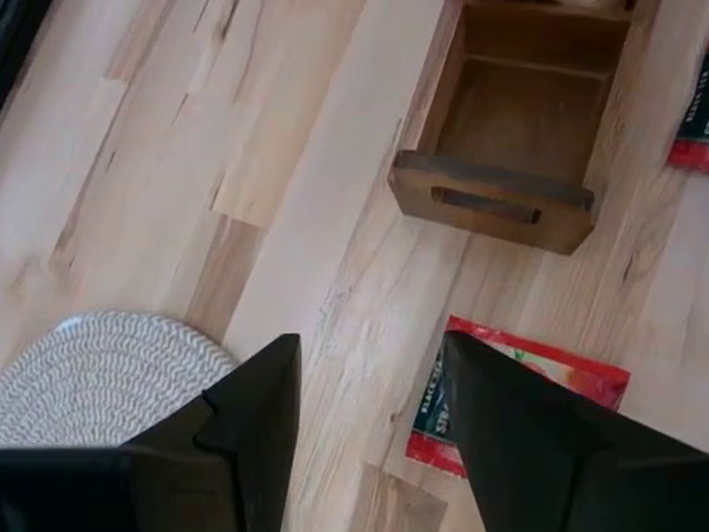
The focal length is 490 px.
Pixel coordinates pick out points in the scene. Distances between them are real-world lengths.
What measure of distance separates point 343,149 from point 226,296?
0.324ft

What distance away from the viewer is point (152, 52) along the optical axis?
302 millimetres

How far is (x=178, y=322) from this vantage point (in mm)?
256

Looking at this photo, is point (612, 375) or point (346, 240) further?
point (346, 240)

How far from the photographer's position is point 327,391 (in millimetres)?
235

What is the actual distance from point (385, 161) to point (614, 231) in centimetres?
10.9

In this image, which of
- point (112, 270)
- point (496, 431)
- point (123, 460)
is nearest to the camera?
point (123, 460)

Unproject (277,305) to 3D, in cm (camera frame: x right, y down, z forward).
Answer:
(-3.9, 2.0, 24.9)

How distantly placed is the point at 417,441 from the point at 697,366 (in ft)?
0.384

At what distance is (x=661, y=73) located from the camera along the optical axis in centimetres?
22.7

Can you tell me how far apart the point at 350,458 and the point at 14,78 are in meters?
0.334

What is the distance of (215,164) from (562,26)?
0.182 metres

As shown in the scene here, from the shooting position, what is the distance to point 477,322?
0.225m

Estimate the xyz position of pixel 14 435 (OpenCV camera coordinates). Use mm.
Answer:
(-191, 95, 262)

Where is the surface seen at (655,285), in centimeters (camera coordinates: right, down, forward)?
(12.6, 0.8, 21.1)

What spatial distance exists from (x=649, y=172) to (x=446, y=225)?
0.294 ft

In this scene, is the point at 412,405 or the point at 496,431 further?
the point at 412,405

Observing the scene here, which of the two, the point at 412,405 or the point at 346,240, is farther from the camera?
the point at 346,240

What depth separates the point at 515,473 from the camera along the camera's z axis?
0.074m

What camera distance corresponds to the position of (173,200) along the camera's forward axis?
0.908 feet

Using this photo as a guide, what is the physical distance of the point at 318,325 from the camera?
242mm

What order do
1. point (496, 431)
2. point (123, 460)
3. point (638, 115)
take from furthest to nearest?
point (638, 115) > point (496, 431) > point (123, 460)

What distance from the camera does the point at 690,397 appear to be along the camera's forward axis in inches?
7.88
